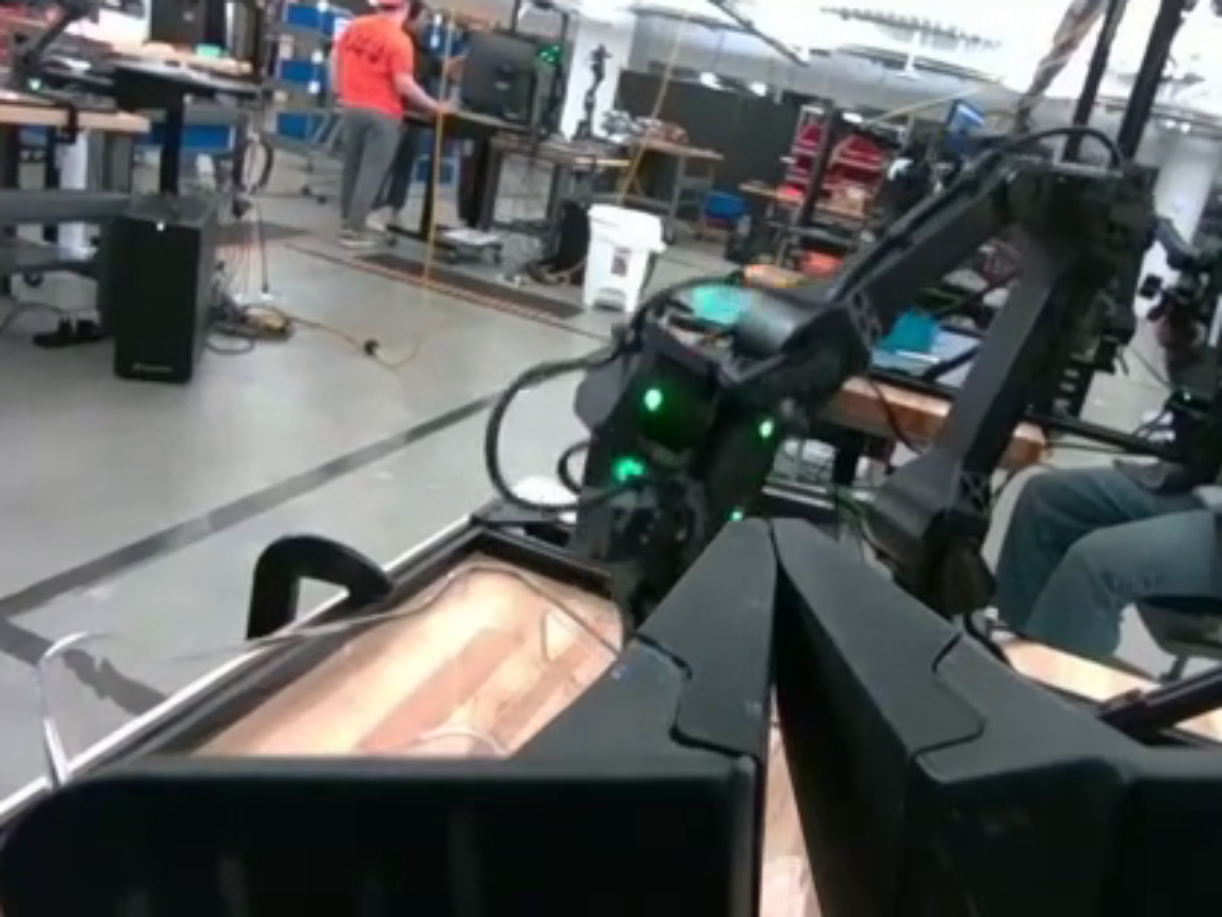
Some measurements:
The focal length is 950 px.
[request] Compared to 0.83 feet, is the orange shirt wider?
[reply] yes
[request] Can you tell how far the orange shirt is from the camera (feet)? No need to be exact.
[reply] 16 feet
